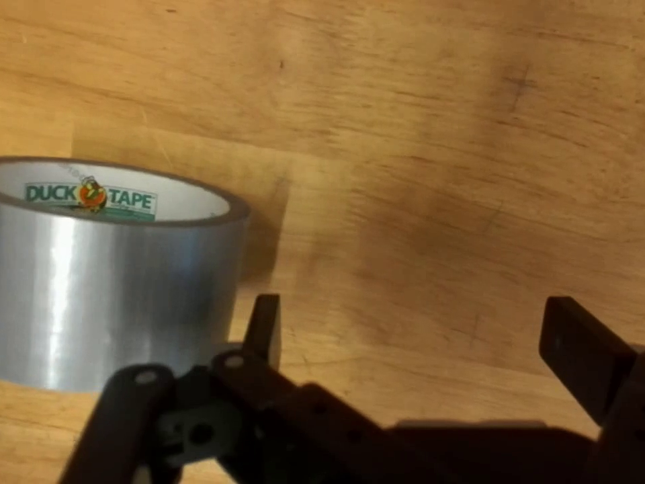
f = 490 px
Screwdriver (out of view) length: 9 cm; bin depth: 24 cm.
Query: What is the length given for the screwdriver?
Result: 9 cm
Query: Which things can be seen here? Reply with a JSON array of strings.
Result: ["roll of silver duct tape", "wooden surface", "dark gripper fingers"]
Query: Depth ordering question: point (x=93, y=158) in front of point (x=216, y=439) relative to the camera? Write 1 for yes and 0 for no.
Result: 0
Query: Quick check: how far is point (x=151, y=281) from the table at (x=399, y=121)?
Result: about 114 mm
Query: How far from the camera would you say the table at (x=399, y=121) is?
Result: about 195 mm
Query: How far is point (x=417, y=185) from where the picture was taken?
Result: about 201 mm
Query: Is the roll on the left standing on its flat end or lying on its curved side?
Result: It is standing on its flat end.
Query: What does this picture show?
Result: A roll of silver Duck Tape sits on a wooden surface, with the dark fingers of a gripper reaching in from the bottom of the view.
